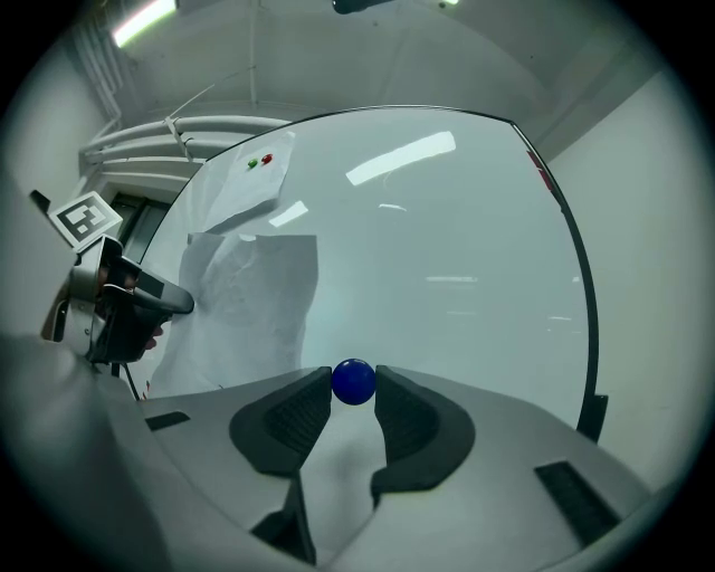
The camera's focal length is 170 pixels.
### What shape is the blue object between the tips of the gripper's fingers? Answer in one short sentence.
The blue object is round.

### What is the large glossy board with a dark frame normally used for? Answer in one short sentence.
It is normally used for writing and drawing on with dry-erase markers.

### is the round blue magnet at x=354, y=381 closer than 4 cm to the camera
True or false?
false

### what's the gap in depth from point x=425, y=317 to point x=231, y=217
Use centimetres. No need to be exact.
Point x=231, y=217 sits 12 cm further back.

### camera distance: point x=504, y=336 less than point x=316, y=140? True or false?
true

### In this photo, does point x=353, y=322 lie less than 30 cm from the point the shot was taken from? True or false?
true

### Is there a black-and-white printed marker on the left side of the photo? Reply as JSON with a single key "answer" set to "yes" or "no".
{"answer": "yes"}

